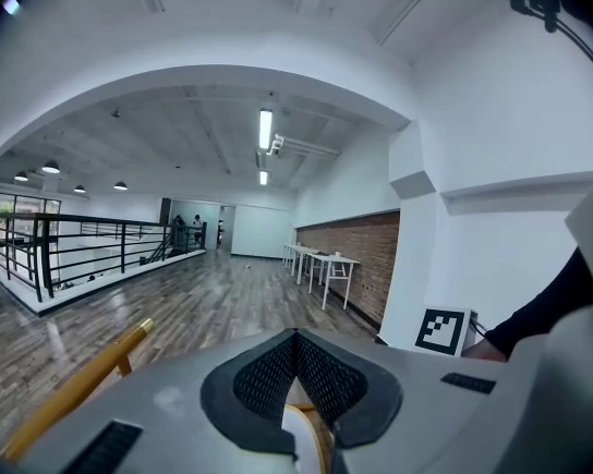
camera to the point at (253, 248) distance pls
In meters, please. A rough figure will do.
5.9 m.
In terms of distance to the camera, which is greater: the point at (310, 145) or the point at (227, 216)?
The point at (227, 216).
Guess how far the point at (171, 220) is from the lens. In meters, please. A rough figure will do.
5.1 m.
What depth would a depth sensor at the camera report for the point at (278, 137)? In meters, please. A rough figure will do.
2.7 m.
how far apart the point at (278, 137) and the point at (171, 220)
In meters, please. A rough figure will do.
4.9 m.
